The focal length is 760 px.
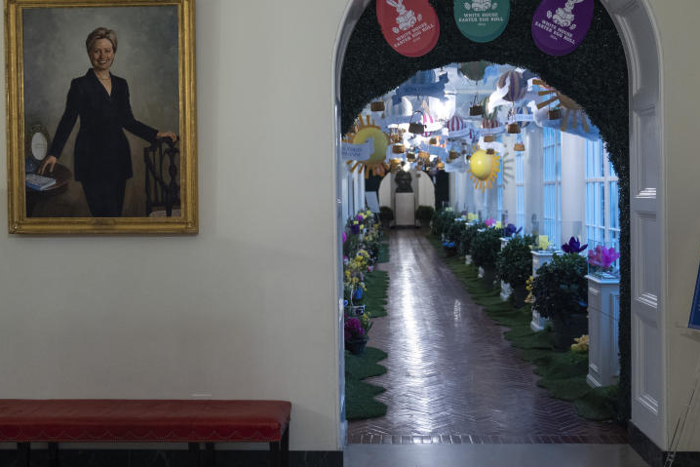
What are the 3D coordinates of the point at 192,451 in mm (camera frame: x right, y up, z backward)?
(-887, -1229, -4345)

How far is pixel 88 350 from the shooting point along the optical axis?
4.82 metres

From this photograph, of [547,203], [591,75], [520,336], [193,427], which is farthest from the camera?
[547,203]

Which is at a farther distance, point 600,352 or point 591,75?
point 600,352

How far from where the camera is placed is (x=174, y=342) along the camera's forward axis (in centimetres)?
480

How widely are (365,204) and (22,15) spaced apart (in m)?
24.2

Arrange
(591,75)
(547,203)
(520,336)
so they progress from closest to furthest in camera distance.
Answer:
1. (591,75)
2. (520,336)
3. (547,203)

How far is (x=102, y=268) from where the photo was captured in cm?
480

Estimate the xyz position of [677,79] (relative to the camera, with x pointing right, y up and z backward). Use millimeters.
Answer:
(1995, 940, -4601)

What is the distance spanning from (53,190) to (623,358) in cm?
418

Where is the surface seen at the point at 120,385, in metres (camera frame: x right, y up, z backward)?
(-1.44, -0.95, -4.82)

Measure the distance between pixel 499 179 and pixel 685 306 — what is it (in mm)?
12124

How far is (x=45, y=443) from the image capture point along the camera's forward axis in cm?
486

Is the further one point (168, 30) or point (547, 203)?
point (547, 203)

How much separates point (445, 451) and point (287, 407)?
136 centimetres

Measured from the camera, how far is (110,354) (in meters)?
4.82

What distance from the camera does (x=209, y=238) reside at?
4.76m

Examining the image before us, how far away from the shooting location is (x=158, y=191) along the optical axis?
4.70 m

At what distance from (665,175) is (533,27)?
57.5 inches

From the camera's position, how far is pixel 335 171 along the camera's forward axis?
474 centimetres

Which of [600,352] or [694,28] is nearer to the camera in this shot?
[694,28]

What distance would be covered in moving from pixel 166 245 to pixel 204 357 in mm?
740

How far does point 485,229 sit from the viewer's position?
16143mm
